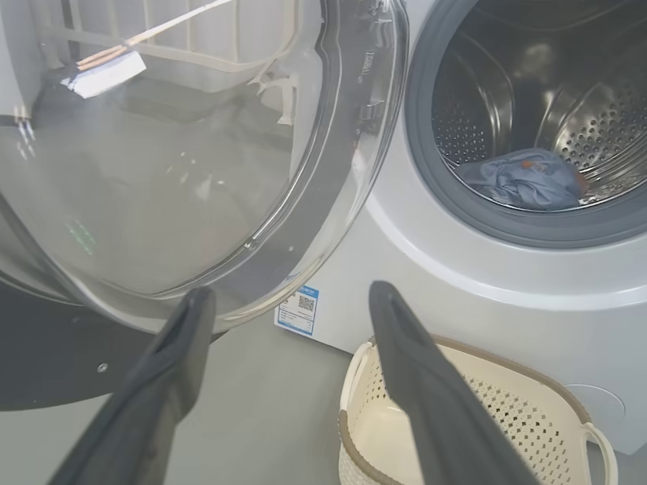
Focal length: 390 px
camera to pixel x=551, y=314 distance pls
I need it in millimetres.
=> 489 millimetres
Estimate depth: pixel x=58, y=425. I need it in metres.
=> 0.507 metres
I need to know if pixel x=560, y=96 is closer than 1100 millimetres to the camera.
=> yes
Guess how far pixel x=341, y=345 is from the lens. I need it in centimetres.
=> 65.0 centimetres
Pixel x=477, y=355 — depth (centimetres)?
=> 54.3 centimetres
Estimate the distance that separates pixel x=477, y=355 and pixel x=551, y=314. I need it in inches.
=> 4.3 inches
